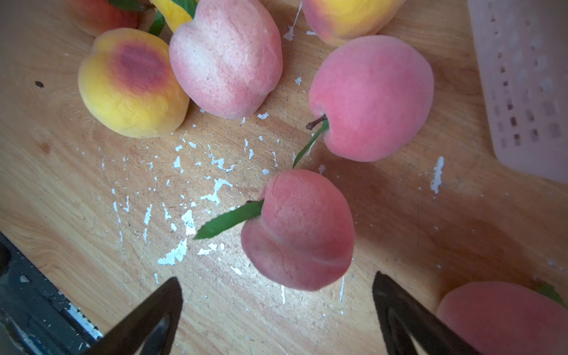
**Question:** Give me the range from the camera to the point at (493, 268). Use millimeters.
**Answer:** 148 mm

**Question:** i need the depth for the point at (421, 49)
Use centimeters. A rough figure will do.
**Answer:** 16 cm

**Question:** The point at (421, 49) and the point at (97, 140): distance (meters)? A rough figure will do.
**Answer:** 0.34 m

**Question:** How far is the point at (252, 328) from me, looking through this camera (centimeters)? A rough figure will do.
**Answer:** 18 cm

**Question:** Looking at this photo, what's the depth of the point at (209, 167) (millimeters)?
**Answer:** 197 mm

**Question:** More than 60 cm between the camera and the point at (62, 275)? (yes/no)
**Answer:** no

